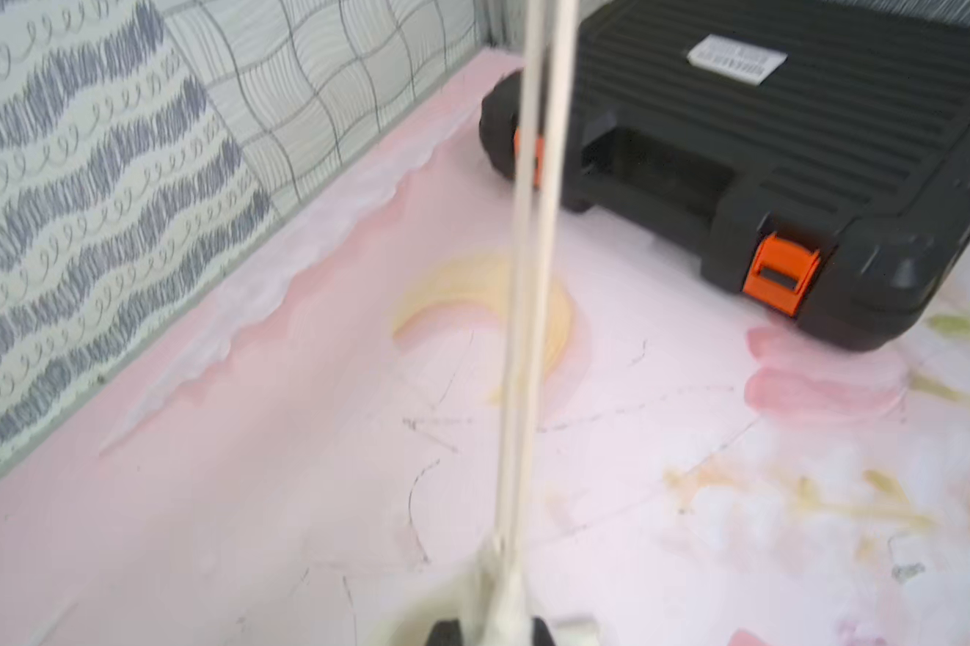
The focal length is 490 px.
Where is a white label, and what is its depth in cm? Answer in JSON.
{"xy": [737, 61], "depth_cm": 40.9}
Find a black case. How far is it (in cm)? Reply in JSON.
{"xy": [861, 169], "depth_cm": 32.1}
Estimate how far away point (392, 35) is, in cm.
58.3
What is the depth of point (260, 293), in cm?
47.7
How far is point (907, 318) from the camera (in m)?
0.293
